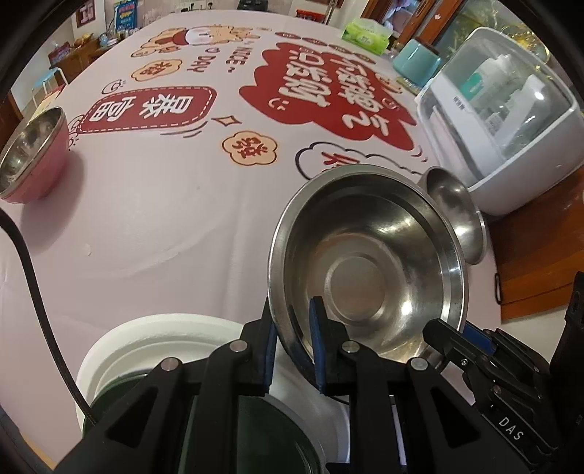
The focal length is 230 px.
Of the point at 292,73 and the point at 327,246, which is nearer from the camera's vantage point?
the point at 327,246

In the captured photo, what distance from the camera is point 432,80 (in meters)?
0.260

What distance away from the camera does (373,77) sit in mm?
354

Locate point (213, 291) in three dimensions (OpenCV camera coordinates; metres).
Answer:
(-0.057, 0.032, 0.158)

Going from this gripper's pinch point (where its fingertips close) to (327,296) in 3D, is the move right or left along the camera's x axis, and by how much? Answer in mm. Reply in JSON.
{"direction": "right", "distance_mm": 26}

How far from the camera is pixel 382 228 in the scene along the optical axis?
0.538 feet

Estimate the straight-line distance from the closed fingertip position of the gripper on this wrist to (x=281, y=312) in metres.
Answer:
0.033

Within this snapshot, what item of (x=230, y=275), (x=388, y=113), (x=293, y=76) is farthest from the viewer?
(x=388, y=113)

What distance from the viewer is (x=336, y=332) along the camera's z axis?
8.8cm

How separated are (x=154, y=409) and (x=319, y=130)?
11.10 inches

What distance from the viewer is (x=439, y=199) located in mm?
201

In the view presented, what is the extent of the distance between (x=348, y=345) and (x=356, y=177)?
9.9 centimetres

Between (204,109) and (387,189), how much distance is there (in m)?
0.220

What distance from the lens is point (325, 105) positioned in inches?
10.40

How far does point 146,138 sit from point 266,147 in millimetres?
136

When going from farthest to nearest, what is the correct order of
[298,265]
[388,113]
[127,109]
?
[388,113], [127,109], [298,265]

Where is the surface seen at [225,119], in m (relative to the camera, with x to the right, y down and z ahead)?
(-0.073, -0.144, 0.215)

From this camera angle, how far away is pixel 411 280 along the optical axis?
162 millimetres

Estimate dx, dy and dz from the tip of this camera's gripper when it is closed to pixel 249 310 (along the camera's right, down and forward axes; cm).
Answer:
(-3.0, 1.2, 3.0)

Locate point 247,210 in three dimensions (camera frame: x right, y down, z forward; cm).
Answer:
(-3.7, -3.1, 18.5)

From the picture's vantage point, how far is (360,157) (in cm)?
24.1

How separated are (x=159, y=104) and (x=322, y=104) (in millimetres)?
219

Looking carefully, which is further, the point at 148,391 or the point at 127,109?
the point at 127,109

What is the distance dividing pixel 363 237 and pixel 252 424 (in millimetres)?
157

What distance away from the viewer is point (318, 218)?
0.469 ft

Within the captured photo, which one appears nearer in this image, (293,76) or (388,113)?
(293,76)

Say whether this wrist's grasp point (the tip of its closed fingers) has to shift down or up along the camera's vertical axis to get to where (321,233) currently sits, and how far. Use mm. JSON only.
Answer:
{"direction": "up", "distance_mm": 44}
